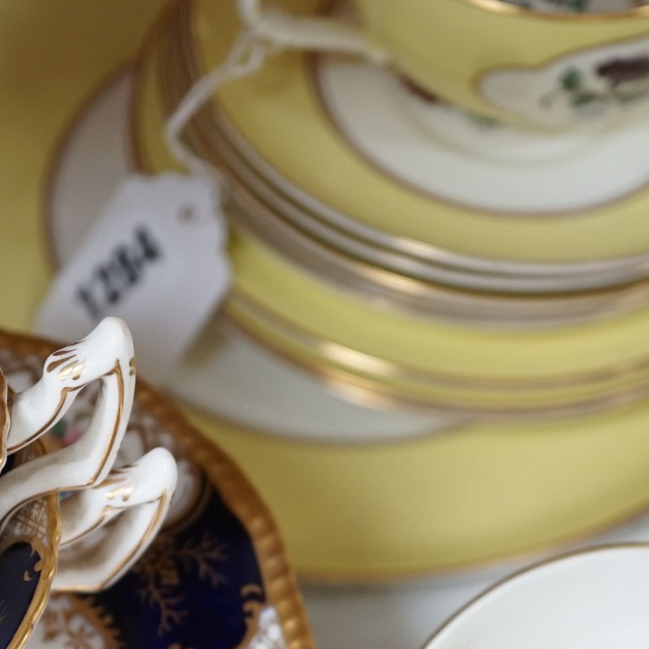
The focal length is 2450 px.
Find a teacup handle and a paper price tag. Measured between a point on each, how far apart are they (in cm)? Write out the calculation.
Teacup handle: at (56, 402), depth ≈ 34.9 cm
Paper price tag: at (146, 269), depth ≈ 44.7 cm
Gap in the image plane ≈ 3.2 cm
Depth gap = 44.7 − 34.9 = 9.8 cm
Straight-line distance = √(gap in the image plane² + depth gap²) = √(3.2² + 9.8²) = 10.3 cm
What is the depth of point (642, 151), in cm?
45.9
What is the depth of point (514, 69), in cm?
42.4
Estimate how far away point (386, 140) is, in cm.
45.7
